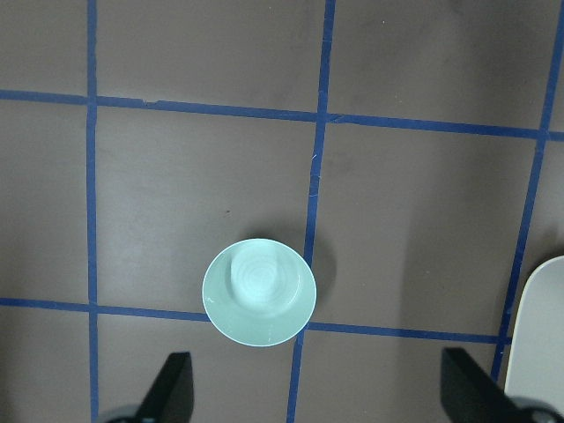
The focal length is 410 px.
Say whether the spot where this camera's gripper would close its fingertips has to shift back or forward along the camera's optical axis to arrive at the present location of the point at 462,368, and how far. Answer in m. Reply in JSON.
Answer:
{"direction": "back", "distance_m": 0.030}

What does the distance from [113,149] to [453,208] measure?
0.379 metres

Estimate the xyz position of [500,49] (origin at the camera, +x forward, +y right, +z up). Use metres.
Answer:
(0.417, 0.219, 0.164)

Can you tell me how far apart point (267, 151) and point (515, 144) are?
0.266 metres

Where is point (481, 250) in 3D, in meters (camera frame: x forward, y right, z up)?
(0.459, 0.219, -0.047)

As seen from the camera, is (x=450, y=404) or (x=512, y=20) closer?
(x=450, y=404)

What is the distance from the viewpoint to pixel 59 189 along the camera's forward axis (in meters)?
0.452

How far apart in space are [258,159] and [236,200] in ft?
0.171

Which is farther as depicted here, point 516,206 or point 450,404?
point 516,206

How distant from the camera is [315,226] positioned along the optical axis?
0.456 m

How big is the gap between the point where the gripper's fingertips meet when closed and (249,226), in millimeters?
305

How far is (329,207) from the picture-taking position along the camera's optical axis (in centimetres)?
45.2

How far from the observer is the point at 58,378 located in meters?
0.498

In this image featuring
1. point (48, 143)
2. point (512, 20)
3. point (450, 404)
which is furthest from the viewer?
point (48, 143)

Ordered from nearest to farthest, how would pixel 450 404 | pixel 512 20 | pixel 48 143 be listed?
pixel 450 404 → pixel 512 20 → pixel 48 143

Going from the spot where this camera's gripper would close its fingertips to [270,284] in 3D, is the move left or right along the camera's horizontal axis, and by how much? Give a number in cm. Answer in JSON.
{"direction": "left", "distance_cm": 3.1}

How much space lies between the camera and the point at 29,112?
17.20 inches

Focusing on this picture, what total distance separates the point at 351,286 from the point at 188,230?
197 mm

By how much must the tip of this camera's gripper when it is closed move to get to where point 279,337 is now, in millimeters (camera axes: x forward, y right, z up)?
(279, -19, -79)

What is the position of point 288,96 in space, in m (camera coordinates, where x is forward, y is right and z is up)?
(0.430, 0.001, 0.119)

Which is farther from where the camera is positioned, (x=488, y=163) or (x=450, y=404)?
(x=488, y=163)

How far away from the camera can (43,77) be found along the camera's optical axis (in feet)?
1.410

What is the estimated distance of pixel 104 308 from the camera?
1.573 feet

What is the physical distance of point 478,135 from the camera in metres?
0.434

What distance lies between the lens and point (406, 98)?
428mm

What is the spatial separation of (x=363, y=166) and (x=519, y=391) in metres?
0.334

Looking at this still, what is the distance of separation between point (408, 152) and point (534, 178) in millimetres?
142
